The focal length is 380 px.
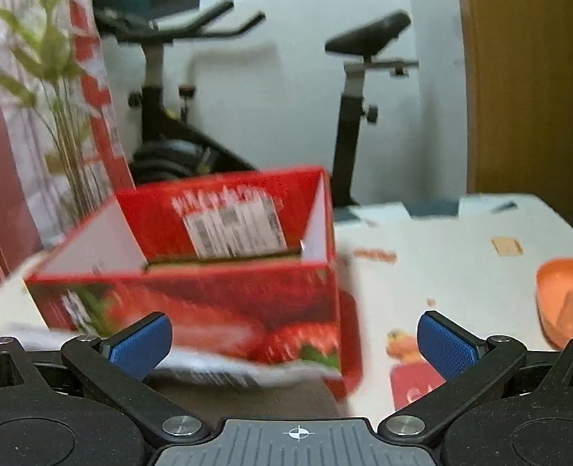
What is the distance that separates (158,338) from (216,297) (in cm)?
16.2

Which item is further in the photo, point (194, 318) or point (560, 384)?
point (194, 318)

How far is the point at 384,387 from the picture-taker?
30.3 cm

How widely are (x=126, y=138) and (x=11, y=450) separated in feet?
3.926

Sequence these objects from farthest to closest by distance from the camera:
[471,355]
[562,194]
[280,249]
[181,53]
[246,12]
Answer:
[181,53] > [246,12] > [562,194] > [280,249] > [471,355]

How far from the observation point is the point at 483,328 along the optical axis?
0.337 metres

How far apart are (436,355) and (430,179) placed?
46.14 inches

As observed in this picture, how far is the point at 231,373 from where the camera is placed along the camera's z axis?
0.714 feet

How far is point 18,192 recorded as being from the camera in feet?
2.008

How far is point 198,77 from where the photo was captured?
1233 millimetres

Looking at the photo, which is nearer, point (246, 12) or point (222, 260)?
point (222, 260)

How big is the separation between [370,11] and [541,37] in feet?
2.209

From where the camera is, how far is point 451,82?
0.804 meters

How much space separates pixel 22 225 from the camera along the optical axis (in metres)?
0.626

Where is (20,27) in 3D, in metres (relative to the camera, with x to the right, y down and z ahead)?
(-0.559, -0.421, 0.557)

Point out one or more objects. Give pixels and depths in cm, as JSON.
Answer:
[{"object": "white cloth", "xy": [221, 371], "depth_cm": 21.6}, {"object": "brownish cloth", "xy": [262, 399], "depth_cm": 25.5}]

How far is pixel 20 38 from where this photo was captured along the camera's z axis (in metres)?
0.566

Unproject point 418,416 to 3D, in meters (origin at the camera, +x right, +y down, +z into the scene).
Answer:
(0.025, 0.035, 0.064)
